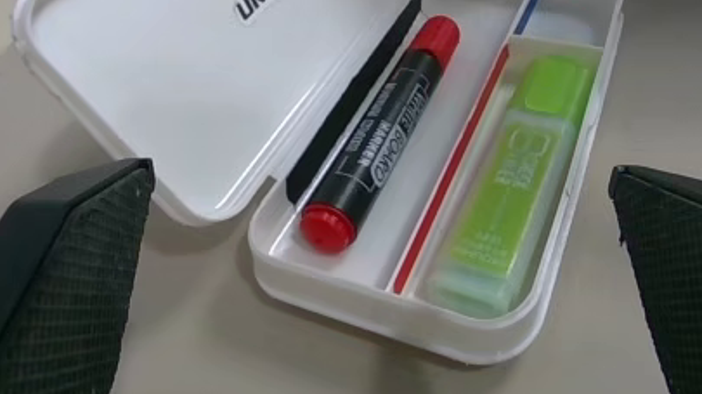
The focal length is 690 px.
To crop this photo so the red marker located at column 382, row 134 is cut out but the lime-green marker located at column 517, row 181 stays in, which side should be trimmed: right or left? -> left
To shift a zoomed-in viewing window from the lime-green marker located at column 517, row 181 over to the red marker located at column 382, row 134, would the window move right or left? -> left
